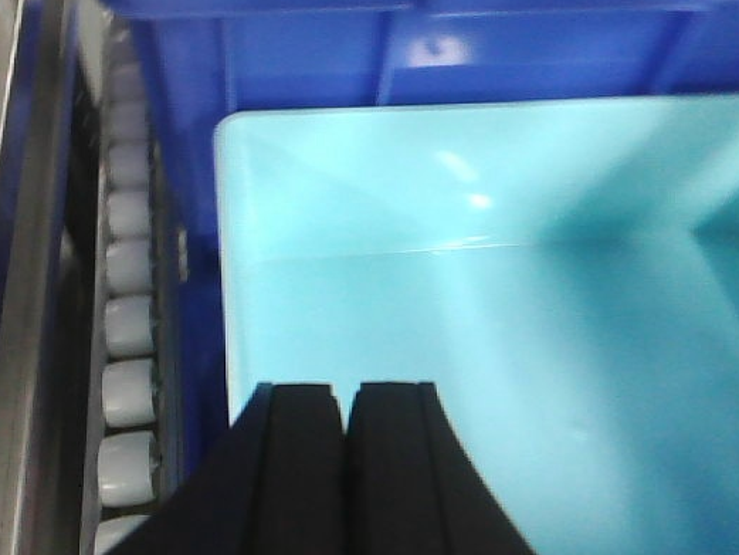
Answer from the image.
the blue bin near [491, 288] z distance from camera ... 0.385m.
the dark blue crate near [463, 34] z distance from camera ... 0.277m.
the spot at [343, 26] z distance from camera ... 0.265m.
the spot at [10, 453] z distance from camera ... 0.314m.
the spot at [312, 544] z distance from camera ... 0.082m.
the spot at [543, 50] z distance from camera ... 0.292m.
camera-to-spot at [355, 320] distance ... 0.363m.
